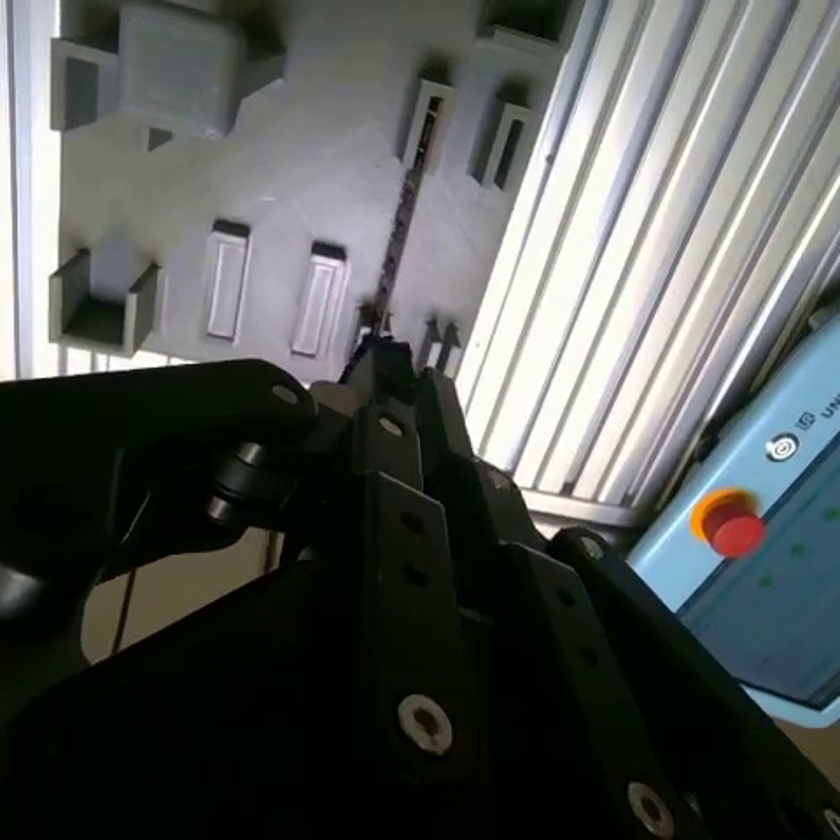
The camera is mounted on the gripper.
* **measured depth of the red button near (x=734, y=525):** 36.4 cm
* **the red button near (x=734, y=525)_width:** 2.8 cm
